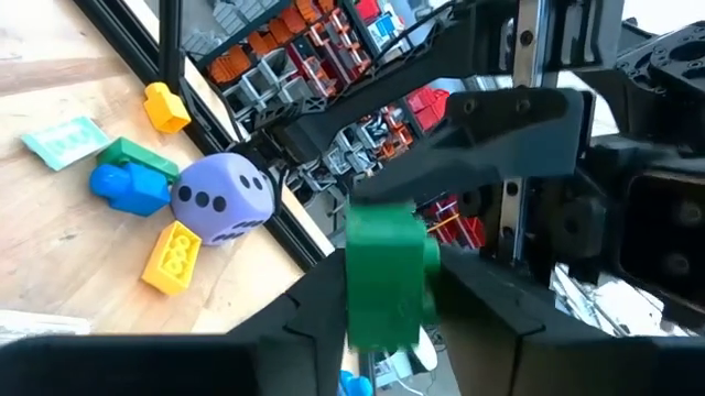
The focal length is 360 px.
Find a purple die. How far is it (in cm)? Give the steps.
Pixel: (221, 191)
Opposite edges: (177, 218), (262, 176)
Apparent size = √((262 − 177)² + (218 − 176)²) = 95 px
Actual size ≈ 10.3 cm
Depth = focal length × actual size ÷ apparent size = 360 × 10.3 ÷ 95 = 39.0 cm
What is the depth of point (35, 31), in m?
0.34
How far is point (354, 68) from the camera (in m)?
2.05
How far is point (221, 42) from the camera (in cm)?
238.7
